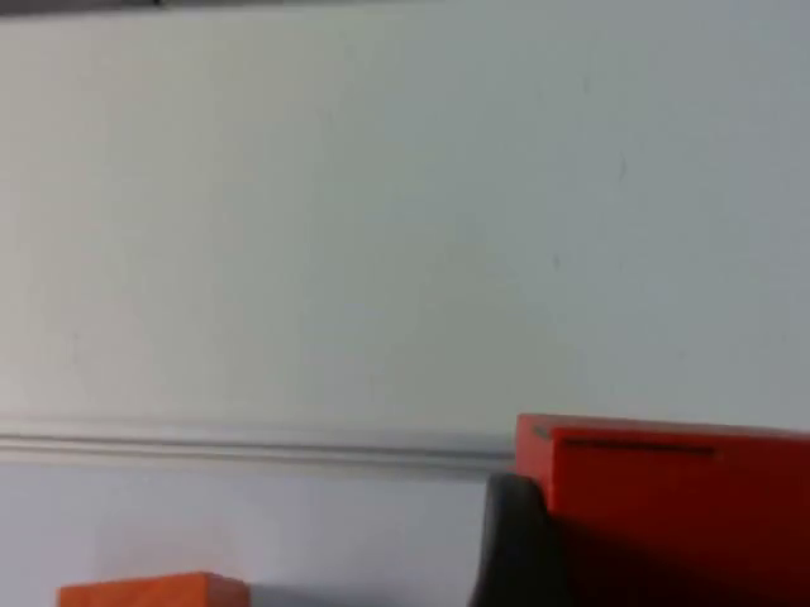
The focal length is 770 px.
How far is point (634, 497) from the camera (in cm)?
10.2
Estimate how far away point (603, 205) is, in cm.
32.0
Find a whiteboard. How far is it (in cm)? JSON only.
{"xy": [395, 218], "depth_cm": 32.9}
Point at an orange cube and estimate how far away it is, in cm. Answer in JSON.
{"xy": [186, 588], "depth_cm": 24.0}
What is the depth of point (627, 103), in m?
0.331
